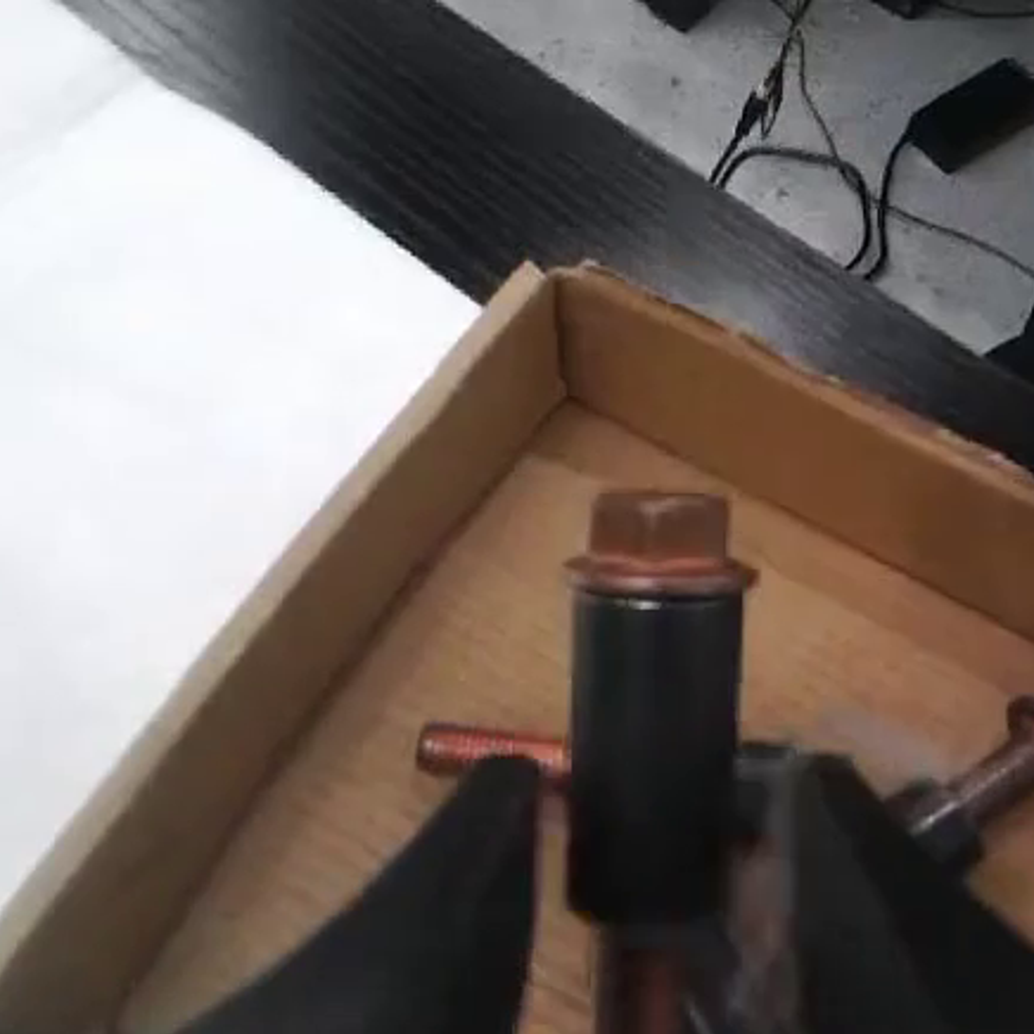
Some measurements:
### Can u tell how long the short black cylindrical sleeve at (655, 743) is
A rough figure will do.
3 cm

